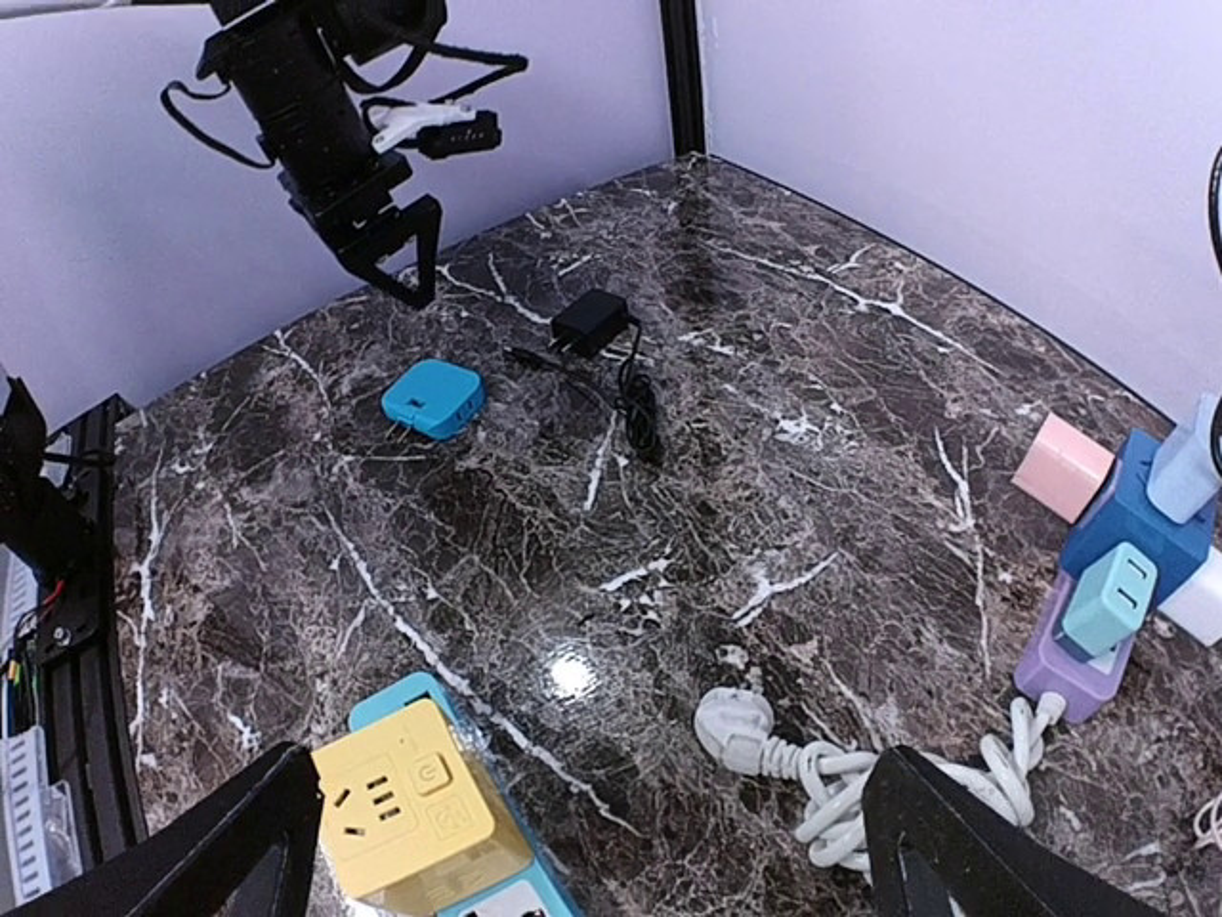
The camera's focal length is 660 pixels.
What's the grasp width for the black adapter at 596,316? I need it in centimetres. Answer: Edge to edge, the black adapter at 596,316 spans 3.8 centimetres.
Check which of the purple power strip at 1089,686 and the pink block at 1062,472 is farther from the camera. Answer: Of the purple power strip at 1089,686 and the pink block at 1062,472, the one sitting further away is the pink block.
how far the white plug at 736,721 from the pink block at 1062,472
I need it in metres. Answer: The distance from the white plug at 736,721 to the pink block at 1062,472 is 0.200 metres.
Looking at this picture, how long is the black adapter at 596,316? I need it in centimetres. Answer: Measured end to end, the black adapter at 596,316 is approximately 5.8 centimetres.
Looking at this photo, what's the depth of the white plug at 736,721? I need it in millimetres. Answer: From the lens, the white plug at 736,721 is about 255 millimetres away.
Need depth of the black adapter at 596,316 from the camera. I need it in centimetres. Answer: The camera is separated from the black adapter at 596,316 by 46.5 centimetres.
